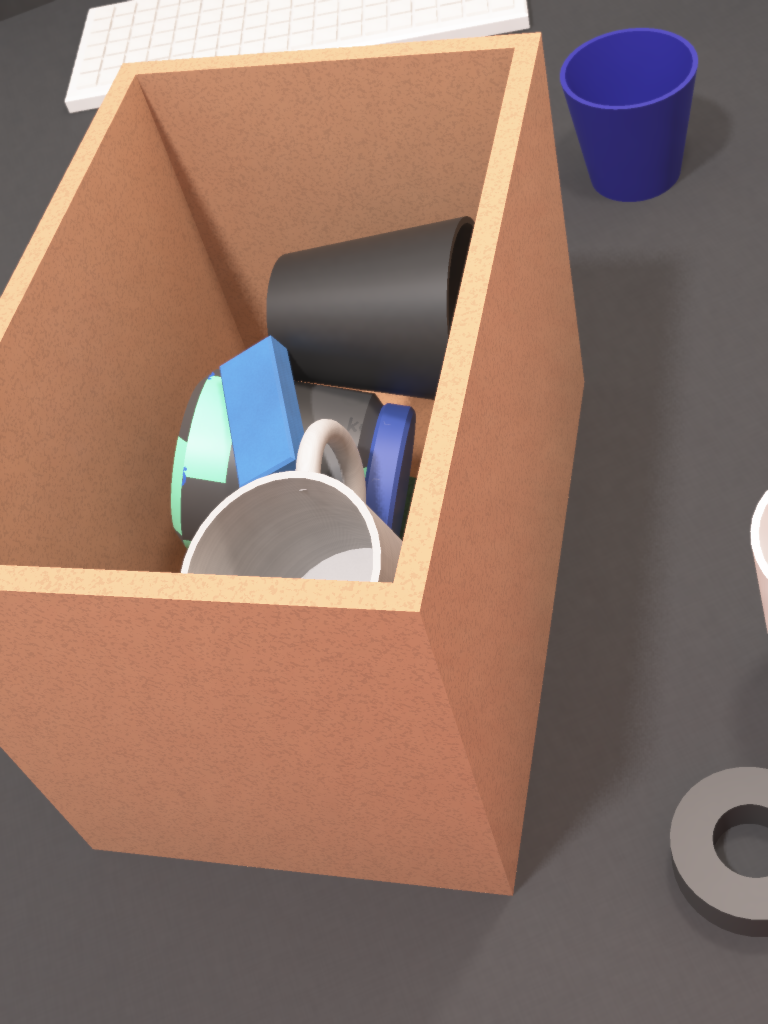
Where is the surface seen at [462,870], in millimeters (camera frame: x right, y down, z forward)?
(33, 150, 547)

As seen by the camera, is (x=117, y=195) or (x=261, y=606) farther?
(x=117, y=195)

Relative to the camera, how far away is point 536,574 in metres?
0.594

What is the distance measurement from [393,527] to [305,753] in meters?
0.138

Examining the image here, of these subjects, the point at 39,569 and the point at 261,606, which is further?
the point at 39,569

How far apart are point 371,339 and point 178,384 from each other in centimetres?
14.1

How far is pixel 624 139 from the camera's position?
2.535 feet

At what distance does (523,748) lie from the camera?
1.883ft

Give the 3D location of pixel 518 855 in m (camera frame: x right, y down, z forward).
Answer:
(0.059, 0.150, 0.570)

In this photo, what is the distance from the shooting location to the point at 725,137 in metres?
0.839

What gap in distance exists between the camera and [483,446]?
47.3 cm

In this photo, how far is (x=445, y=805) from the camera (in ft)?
1.634

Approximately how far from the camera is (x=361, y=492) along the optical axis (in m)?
0.561

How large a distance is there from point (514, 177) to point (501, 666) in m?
0.194

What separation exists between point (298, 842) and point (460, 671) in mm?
154

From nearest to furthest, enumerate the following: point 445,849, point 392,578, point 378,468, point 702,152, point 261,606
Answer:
point 261,606
point 392,578
point 445,849
point 378,468
point 702,152

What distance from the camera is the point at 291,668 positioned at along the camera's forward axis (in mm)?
434
